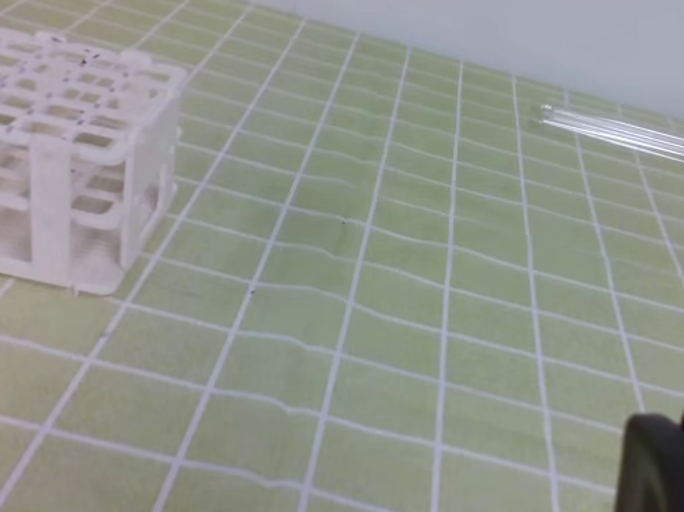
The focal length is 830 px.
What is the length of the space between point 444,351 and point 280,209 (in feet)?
0.441

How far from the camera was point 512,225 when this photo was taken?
52.2cm

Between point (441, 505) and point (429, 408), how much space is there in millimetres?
54

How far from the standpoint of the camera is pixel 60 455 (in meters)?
0.292

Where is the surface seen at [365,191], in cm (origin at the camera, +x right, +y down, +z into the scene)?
(1.4, -4.0, 51.5)

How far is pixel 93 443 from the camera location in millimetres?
300

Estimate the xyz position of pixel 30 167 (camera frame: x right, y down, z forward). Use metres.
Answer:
(-0.122, -0.034, 0.333)

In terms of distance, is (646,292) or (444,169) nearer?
(646,292)

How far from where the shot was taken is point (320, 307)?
1.316ft

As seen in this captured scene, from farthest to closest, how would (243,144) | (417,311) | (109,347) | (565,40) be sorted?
(565,40) > (243,144) > (417,311) > (109,347)

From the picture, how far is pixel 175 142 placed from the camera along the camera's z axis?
1.377 ft

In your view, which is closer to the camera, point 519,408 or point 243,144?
point 519,408

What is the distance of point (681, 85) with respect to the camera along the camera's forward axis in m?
0.769

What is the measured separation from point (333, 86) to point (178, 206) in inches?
9.36

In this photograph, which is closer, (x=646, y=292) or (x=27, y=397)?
(x=27, y=397)

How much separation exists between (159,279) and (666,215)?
0.377 metres

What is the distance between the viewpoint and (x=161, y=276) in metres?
0.393

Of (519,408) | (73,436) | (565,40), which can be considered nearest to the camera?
(73,436)

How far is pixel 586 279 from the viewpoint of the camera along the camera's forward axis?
1.599ft

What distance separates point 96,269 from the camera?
1.236ft

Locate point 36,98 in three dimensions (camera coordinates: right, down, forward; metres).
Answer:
(-0.127, -0.065, 0.356)

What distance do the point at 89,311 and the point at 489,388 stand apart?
18.1 cm

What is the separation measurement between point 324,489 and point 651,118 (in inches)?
22.74
